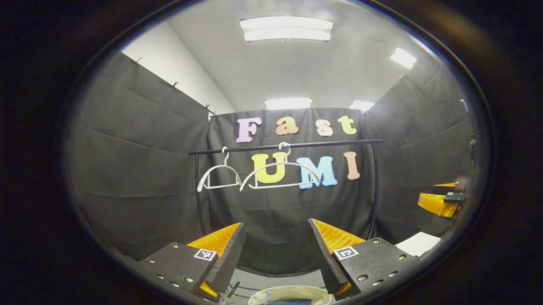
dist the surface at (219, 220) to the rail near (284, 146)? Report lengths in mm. around 1036 millimeters
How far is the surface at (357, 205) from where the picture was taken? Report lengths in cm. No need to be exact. around 105 centimeters
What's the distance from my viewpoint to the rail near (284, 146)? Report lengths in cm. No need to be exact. around 59 centimeters
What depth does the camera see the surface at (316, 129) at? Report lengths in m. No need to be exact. around 1.30 meters
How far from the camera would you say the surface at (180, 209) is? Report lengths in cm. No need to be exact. around 88 centimeters
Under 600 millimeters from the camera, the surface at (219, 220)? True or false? false
